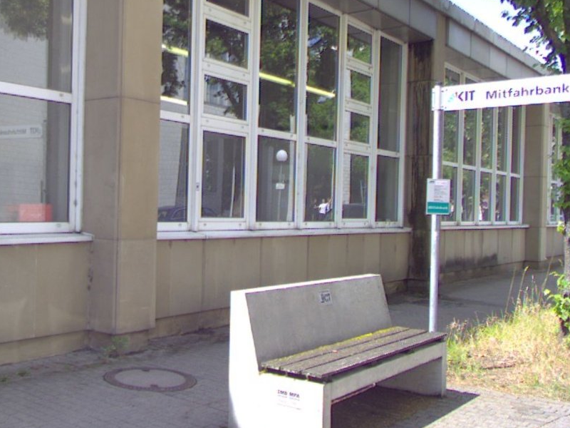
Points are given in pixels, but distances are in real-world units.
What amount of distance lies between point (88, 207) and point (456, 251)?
32.5 feet

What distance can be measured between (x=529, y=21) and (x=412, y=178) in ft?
17.5

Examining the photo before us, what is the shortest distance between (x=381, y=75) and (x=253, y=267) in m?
5.77

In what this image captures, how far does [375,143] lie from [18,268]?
7.46 metres

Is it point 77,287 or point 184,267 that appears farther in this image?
point 184,267

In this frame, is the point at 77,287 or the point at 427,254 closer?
the point at 77,287

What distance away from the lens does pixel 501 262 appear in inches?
695

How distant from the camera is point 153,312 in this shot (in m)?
7.02

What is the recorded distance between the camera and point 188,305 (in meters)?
7.60

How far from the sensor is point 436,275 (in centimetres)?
1293

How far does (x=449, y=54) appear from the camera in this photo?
14.4m

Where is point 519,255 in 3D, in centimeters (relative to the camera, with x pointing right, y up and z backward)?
(551, -95, -1869)

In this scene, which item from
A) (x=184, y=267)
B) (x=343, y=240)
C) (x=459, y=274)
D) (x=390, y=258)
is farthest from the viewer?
(x=459, y=274)

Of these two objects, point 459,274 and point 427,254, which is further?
point 459,274

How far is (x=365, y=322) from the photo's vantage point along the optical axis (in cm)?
901

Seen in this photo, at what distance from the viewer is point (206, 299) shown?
790 cm

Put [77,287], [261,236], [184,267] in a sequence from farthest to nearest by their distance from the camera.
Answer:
1. [261,236]
2. [184,267]
3. [77,287]

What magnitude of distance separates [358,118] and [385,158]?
869 millimetres

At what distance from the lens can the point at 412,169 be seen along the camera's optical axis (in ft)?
42.6

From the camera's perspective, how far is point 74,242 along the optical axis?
20.2 ft

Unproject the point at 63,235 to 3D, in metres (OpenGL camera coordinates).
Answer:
(-1.95, -0.19, -6.04)

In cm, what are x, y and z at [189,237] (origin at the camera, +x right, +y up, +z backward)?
(-103, -25, -760)

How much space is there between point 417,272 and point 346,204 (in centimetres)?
239
